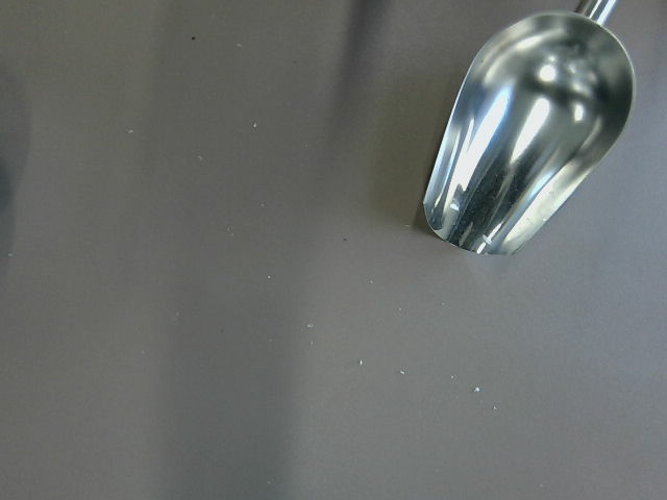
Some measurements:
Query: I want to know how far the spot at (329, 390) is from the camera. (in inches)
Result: 12.8in
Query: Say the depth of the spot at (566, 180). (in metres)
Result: 0.287m
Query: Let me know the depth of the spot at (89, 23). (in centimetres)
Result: 31.9cm
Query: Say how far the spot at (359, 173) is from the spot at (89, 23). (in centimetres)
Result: 20.5cm
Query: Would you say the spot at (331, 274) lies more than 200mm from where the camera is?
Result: yes
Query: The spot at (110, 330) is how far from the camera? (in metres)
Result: 0.328m
